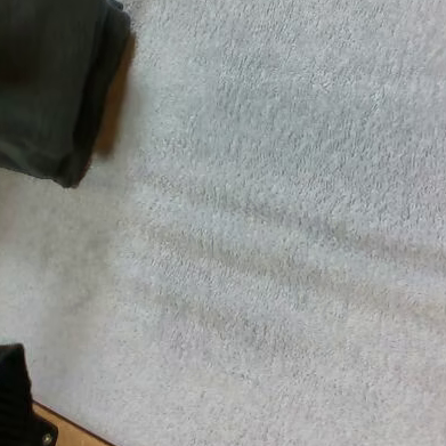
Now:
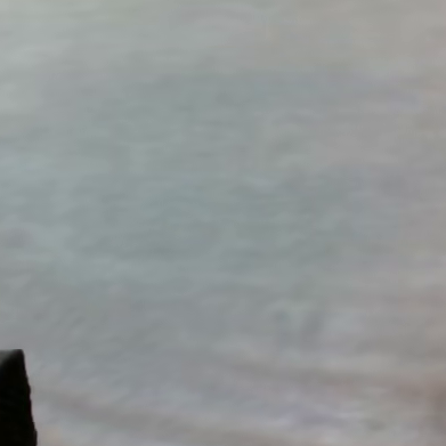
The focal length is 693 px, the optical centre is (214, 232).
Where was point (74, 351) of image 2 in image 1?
[321, 181]
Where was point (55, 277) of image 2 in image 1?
[300, 104]
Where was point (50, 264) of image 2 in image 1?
[295, 89]
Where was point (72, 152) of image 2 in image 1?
out of view
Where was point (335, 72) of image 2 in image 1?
out of view
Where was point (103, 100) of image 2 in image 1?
out of view
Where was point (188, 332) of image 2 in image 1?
out of view
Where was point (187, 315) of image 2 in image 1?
out of view
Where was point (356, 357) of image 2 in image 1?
out of view
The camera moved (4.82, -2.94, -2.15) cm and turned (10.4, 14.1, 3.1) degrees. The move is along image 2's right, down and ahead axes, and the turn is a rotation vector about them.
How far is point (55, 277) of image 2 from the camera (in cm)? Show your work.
Match in image 1: (300, 104)
Lens distortion: small
Without the rotation = (300, 104) rotated by (-10.4, -14.1, -3.1) degrees = (125, 232)
Disparity in x = 125 - 55 = 70 px
Pixels from centre = 125 - 214 = -89 px
Depth = (focal length * move right - pixels from centre * move ahead) / disparity = (693 * 4.82 - (-89) * (-2.15)) / 70 = (3340.26 - 191.35) / 70 = 3148.91 / 70 = 45.0 cm
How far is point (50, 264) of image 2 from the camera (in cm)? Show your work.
Match in image 1: (295, 89)
Lens distortion: small
Without the rotation = (295, 89) rotated by (-10.4, -14.1, -3.1) degrees = (119, 218)
Disparity in x = 119 - 50 = 69 px
Pixels from centre = 119 - 214 = -95 px
Depth = (focal length * move right - pixels from centre * move ahead) / disparity = (693 * 4.82 - (-95) * (-2.15)) / 69 = (3340.26 - 204.25) / 69 = 3136.01 / 69 = 45.4 cm
